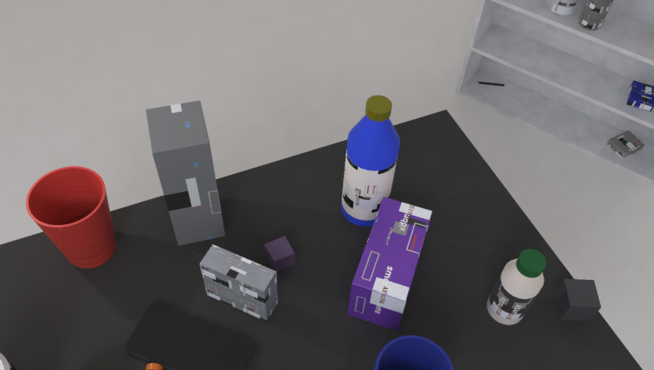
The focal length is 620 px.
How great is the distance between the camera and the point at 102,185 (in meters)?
0.742

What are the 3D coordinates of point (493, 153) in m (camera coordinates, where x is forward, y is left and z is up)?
(2.063, -0.549, 0.103)

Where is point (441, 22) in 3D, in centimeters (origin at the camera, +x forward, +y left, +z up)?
(247.7, -45.4, 64.4)

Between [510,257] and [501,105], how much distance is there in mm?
1446

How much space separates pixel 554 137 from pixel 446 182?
1.349 m

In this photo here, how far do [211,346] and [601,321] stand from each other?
483mm

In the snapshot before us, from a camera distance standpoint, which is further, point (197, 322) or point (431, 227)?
point (431, 227)

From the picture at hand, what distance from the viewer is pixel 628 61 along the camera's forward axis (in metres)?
1.954

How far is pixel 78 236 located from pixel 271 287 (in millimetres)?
234

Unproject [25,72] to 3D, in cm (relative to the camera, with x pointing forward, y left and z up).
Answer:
(221.7, 107.0, 40.1)

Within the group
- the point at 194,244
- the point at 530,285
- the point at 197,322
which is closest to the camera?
the point at 530,285

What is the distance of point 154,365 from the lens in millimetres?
708

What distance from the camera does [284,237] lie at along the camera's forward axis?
808 millimetres

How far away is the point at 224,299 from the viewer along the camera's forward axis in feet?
2.528

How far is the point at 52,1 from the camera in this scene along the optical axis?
97.06 inches

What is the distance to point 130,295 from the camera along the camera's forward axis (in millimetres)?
781

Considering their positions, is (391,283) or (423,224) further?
(423,224)

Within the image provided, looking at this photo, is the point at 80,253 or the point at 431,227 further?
the point at 431,227

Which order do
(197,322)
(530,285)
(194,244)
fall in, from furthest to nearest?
(194,244) → (197,322) → (530,285)

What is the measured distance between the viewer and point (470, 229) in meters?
0.862

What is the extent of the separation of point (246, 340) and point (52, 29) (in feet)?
6.654

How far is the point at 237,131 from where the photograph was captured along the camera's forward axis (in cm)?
208.1

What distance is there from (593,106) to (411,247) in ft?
5.404
